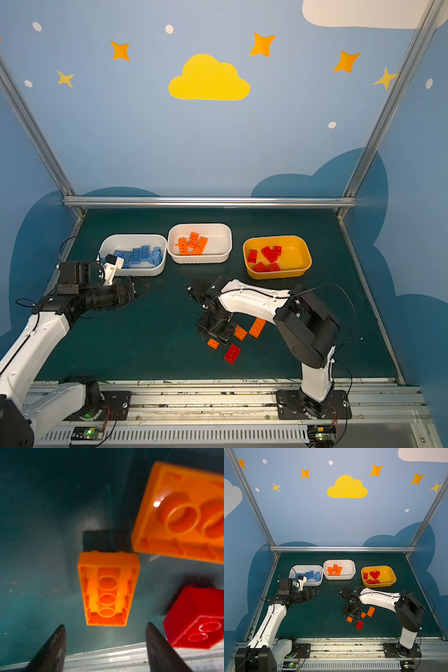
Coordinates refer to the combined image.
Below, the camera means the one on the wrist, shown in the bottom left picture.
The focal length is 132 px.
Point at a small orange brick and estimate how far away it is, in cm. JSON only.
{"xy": [107, 589], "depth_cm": 7.8}
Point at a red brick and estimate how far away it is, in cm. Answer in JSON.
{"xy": [205, 618], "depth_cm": 8.5}
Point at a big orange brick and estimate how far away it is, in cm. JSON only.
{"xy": [208, 516], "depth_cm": 5.5}
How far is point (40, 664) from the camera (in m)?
0.061
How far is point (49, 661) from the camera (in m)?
0.067
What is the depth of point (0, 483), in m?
0.060
